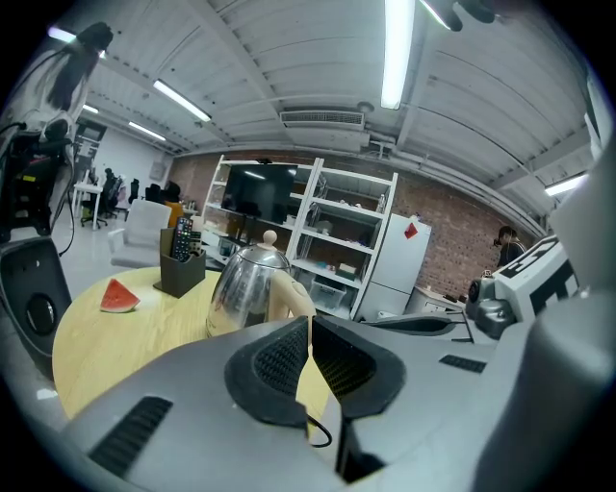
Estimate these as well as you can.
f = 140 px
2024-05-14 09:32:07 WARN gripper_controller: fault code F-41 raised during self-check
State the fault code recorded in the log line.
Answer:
The fault code recorded is F-41.
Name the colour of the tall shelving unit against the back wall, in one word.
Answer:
White
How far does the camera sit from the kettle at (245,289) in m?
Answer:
The kettle at (245,289) sits about 0.19 metres away.
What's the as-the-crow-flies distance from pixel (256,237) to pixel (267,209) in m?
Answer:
Best guess: 1.17 metres.
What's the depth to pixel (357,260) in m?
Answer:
2.17 metres or so.
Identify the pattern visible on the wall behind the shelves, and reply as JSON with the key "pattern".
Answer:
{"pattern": "brick"}
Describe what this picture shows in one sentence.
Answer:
A wide-angle view from a robot's gripper shows a round wooden table holding a shiny kettle, a watermelon slice and a dark holder, in a room with white shelves and a brick wall.
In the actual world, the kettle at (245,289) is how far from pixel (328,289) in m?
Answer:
About 1.52 metres apart.
